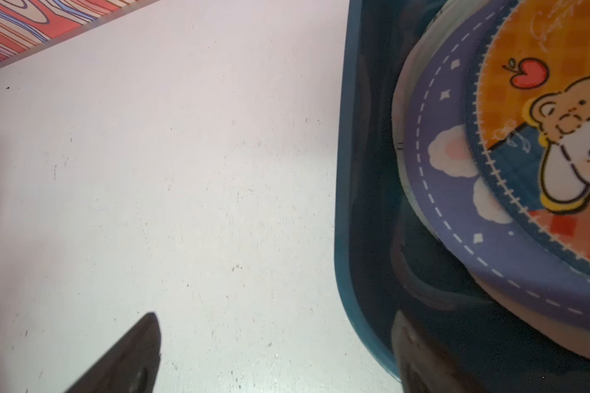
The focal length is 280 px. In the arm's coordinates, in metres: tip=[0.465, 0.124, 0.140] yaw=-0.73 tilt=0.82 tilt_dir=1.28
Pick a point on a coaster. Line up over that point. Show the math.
Coaster: pixel (581, 85)
Going straight down, the gripper lands at: (353, 285)
Gap right in the picture ≈ 0.127 m
Gap up in the picture ≈ 0.098 m
Picture right, in the arm's axes = (cos(yaw), sin(yaw)) = (cos(-0.73), sin(-0.73)) = (0.745, -0.667)
Picture up, in the arm's axes = (-sin(yaw), cos(yaw)) = (0.667, 0.745)
Move = gap right × picture right + gap up × picture up = 0.127 × (0.745, -0.667) + 0.098 × (0.667, 0.745) = (0.160, -0.012) m
New position = tip + move = (0.465, 0.124) + (0.160, -0.012) = (0.625, 0.112) m
Length of the move = √(0.160² + (-0.012)²) = 0.160 m
Lined up already (within 0.02 m)? 0.160 ≥ 0.02, so no
